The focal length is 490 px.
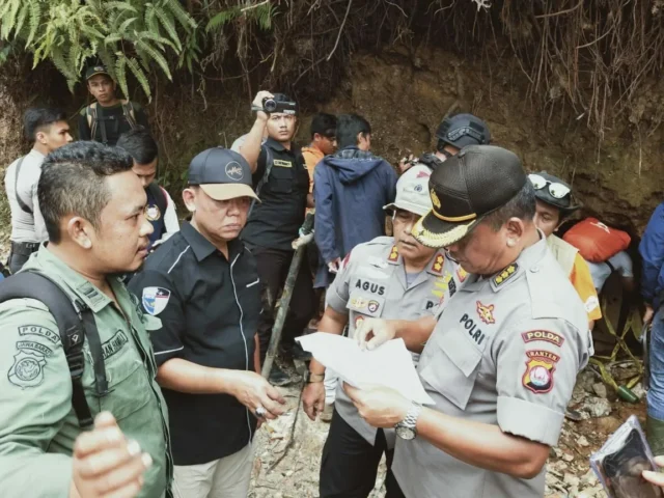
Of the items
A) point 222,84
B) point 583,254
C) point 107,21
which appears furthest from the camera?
point 222,84

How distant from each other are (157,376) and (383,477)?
7.08ft

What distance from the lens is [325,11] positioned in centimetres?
493

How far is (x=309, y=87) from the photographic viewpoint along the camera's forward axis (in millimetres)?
5523

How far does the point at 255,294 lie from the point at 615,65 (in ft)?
11.8

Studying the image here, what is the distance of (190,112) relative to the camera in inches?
237

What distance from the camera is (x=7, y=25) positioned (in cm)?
454

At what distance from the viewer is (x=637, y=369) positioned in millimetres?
4609

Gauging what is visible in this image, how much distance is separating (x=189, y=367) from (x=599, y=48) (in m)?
4.15

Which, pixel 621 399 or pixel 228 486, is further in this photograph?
pixel 621 399

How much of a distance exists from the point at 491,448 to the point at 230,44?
201 inches

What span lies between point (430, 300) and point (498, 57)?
127 inches

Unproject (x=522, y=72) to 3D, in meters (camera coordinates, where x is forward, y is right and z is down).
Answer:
(4.59, 1.78, -1.66)

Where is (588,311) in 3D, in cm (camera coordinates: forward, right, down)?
(321, 168, 41)

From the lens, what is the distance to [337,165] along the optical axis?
4.12 meters

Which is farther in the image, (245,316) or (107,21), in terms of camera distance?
(107,21)

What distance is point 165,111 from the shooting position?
5980 mm

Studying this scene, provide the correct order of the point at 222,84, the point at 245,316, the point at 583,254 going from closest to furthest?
the point at 245,316, the point at 583,254, the point at 222,84

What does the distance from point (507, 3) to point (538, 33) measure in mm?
391

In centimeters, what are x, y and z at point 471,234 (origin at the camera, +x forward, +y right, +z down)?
(161, 46, -5)

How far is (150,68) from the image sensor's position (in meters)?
5.70

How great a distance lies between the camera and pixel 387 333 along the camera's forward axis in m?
2.06

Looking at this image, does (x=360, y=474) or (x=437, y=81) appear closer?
(x=360, y=474)
